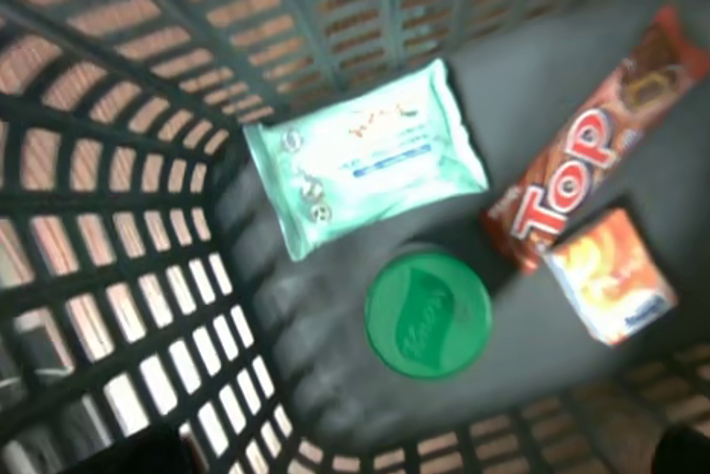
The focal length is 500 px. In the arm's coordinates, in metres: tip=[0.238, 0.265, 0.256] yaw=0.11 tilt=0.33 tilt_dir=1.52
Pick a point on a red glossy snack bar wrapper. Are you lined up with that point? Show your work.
Red glossy snack bar wrapper: pixel (594, 137)
Spot straight below the gripper: (398, 318)
Error right in the image ≈ 0.123 m
Error up in the image ≈ 0.092 m
Image right, in the arm's axes = (cos(yaw), sin(yaw)) = (cos(0.11), sin(0.11)) = (0.994, 0.110)
Image up, in the arm's axes = (-sin(yaw), cos(yaw)) = (-0.110, 0.994)
Move = error right × image right + error up × image up = 0.123 × (0.994, 0.110) + 0.092 × (-0.110, 0.994) = (0.112, 0.105) m
New position = tip + move = (0.238, 0.265) + (0.112, 0.105) = (0.350, 0.370) m
Length of the move = √(0.112² + 0.105²) = 0.154 m
Lined up (within 0.02 m)? 0.154 ≥ 0.02, so no
